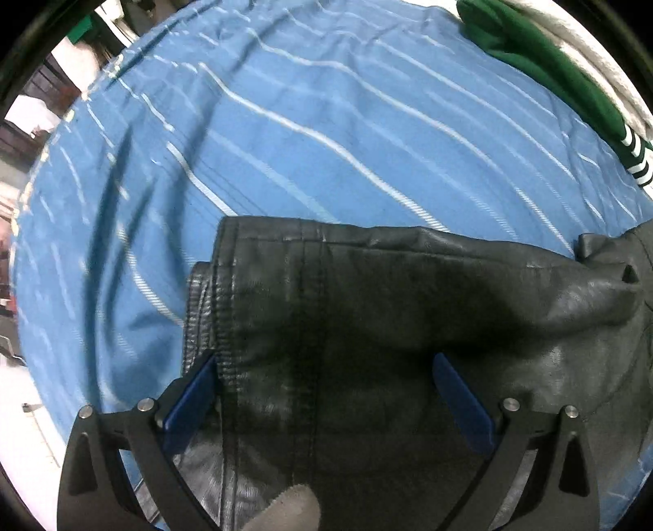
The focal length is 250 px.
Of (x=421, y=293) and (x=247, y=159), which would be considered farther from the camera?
(x=247, y=159)

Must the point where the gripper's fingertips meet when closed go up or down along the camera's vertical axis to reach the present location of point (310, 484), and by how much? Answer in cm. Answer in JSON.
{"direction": "down", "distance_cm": 6.5}

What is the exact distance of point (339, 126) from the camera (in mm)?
138

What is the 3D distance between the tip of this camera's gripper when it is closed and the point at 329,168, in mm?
98

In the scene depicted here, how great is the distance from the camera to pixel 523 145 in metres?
0.13

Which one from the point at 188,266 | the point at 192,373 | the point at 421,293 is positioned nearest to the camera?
the point at 192,373

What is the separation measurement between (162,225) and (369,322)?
0.434 feet

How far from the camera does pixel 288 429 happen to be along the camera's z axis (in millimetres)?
96

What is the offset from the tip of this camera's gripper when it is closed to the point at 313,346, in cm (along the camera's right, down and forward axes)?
(-0.5, -0.7, -3.1)

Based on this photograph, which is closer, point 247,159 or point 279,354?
point 279,354

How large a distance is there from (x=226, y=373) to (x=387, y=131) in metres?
0.16

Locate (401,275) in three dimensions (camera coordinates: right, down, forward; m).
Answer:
(0.032, -0.001, 0.103)

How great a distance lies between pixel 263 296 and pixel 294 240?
0.084 feet

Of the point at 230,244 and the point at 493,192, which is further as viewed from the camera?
the point at 493,192

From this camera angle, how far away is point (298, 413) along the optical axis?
98 millimetres

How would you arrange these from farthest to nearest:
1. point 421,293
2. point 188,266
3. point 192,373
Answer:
point 188,266 → point 421,293 → point 192,373

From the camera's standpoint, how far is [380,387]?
0.339 feet

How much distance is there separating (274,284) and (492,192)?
0.463ft

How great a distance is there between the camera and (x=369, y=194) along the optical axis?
0.13m

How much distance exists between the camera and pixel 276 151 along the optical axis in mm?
138

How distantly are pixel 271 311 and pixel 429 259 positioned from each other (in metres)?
0.07

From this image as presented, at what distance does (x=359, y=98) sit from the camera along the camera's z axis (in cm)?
14.2

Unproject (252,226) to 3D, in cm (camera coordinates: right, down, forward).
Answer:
(-3.1, -2.2, 10.1)

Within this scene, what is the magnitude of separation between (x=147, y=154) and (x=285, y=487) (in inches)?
9.23

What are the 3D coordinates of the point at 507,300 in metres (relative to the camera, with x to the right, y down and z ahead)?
(0.091, 0.011, 0.103)

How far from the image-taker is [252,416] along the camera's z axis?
96mm

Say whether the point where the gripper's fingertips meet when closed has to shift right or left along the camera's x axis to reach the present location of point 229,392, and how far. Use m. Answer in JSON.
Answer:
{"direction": "left", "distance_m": 0.043}
